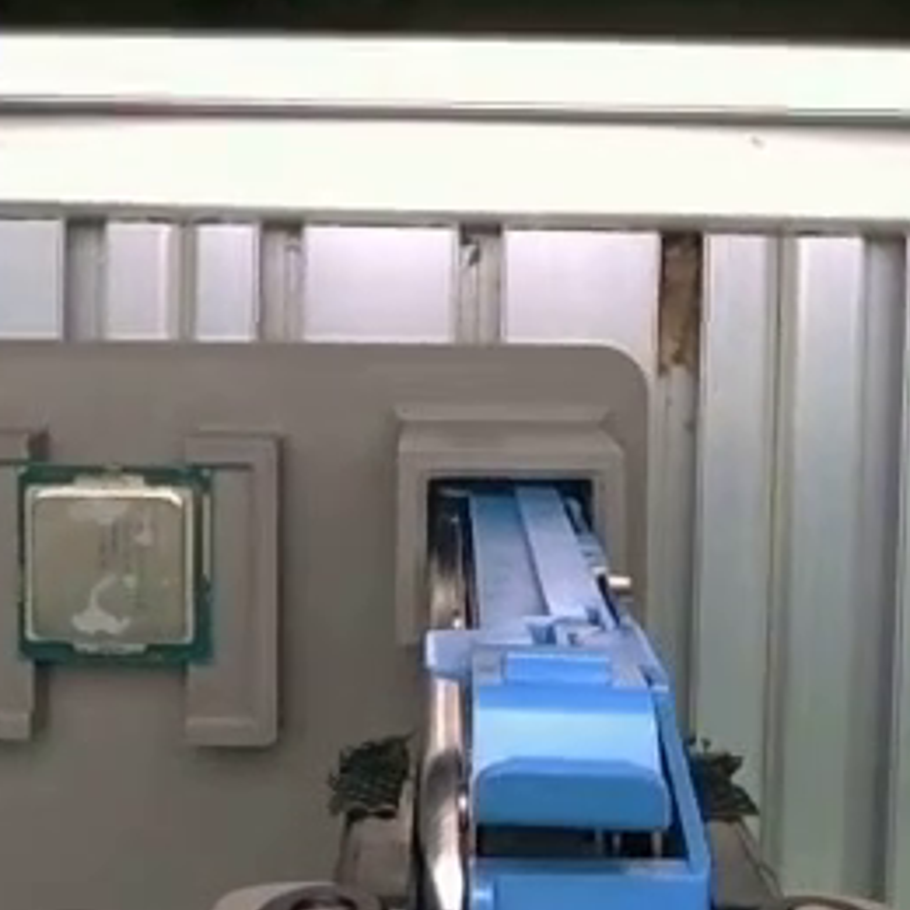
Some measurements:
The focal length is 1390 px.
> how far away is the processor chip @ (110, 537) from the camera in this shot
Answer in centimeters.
25.9 cm from the camera.
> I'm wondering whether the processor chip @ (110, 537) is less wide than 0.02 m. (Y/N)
N
